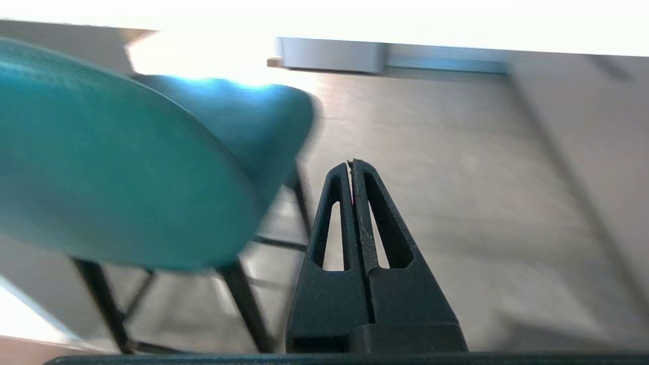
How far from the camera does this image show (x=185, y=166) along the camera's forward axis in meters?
0.264

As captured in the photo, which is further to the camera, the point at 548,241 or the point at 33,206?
the point at 548,241

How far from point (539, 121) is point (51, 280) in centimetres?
185.0

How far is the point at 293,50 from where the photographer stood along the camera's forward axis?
1984 mm

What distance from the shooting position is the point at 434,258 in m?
1.038

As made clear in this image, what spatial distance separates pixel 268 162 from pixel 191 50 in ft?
7.474

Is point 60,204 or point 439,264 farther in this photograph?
point 439,264

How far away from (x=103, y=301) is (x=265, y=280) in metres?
0.447

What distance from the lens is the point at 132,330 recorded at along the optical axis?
0.871 metres

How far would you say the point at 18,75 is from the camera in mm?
182

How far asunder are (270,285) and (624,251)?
1035mm

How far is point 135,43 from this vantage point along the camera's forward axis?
2440 mm

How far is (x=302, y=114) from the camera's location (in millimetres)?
554

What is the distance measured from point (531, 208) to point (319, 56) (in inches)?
55.49

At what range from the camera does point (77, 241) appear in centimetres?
35.0

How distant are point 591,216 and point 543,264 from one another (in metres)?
0.330

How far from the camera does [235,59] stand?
7.204 feet

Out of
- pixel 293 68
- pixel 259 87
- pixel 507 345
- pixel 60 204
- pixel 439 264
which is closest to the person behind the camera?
pixel 60 204

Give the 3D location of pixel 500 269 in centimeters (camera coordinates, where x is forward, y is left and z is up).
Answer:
(101.0, -54.2, -26.5)

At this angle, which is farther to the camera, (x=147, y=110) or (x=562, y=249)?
(x=562, y=249)

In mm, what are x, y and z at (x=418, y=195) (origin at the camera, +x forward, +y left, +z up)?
(1254, -354, -44)

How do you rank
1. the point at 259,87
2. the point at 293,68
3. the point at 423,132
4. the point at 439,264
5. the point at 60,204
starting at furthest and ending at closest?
1. the point at 293,68
2. the point at 423,132
3. the point at 439,264
4. the point at 259,87
5. the point at 60,204

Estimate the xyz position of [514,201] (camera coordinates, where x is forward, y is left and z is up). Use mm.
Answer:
(1224, -710, -66)
